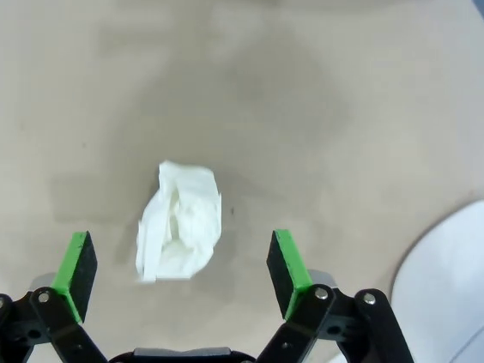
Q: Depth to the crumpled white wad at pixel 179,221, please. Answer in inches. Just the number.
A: 6.0
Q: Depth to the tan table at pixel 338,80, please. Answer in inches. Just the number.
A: 5.8
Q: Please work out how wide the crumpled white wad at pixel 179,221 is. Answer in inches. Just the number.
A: 1.6
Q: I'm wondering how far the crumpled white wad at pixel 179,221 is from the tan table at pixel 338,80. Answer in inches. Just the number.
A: 4.3
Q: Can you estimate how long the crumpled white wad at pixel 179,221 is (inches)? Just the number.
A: 2.4
